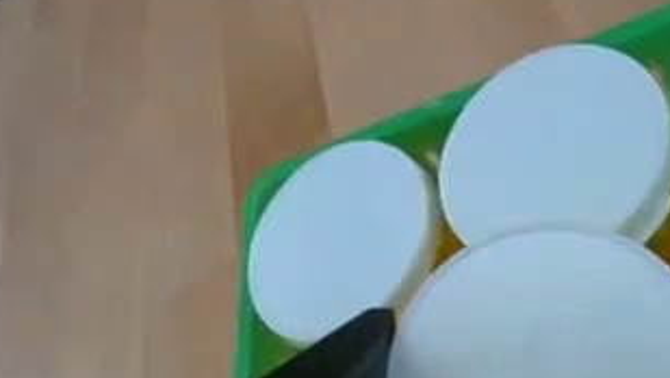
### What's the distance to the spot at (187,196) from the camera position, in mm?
about 306 millimetres

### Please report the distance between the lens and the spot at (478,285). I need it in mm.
about 87 millimetres

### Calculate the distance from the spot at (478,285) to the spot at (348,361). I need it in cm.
about 1.9 centimetres

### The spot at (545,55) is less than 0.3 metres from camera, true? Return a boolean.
true

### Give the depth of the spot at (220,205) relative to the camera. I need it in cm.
about 29.1 centimetres

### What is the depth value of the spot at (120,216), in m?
about 0.330 metres

